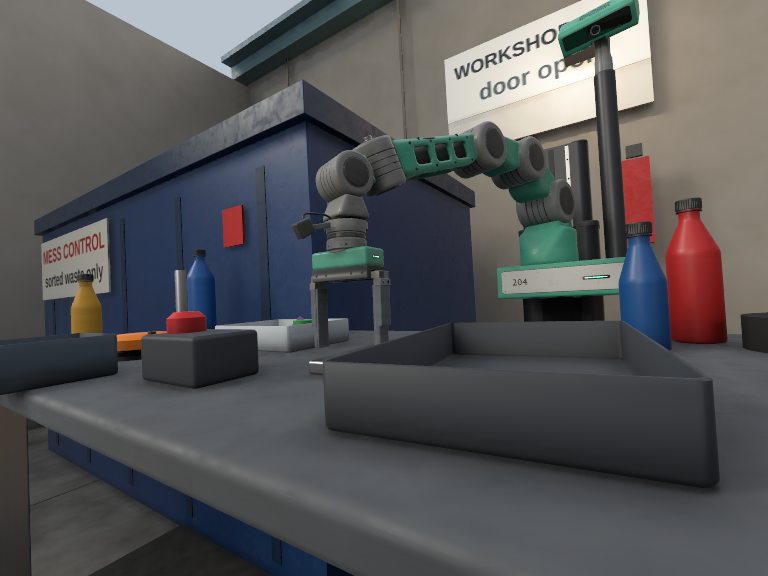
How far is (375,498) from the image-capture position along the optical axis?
0.550ft

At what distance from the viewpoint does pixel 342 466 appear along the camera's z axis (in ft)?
0.661

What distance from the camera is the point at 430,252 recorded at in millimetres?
1568

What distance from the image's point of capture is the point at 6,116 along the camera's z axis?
253.3 cm

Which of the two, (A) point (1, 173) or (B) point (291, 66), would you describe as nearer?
(A) point (1, 173)

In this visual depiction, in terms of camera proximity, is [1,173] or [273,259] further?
[1,173]

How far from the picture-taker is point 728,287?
2005mm

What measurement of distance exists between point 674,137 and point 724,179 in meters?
0.361

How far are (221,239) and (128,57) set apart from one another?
3299 mm

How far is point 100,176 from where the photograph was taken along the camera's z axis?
2981 mm

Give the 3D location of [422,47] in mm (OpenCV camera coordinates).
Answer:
(327, -2041, 3033)

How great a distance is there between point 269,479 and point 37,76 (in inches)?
155.10

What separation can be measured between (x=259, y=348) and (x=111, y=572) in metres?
1.039

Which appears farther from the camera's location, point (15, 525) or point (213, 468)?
point (15, 525)

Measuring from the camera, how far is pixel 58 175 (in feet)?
9.036

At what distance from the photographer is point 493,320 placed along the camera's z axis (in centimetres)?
272.3

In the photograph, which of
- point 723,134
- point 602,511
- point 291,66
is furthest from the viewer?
point 291,66

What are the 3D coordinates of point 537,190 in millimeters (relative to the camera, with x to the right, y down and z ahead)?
(381, -242, 887)

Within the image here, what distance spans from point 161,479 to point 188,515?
1.362 meters

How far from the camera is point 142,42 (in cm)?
331.5

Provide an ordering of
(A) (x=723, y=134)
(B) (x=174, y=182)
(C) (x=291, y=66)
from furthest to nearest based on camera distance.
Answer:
(C) (x=291, y=66), (A) (x=723, y=134), (B) (x=174, y=182)

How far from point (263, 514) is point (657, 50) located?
3.055 metres

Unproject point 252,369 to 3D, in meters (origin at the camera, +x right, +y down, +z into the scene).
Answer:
(-0.172, 0.107, 0.467)
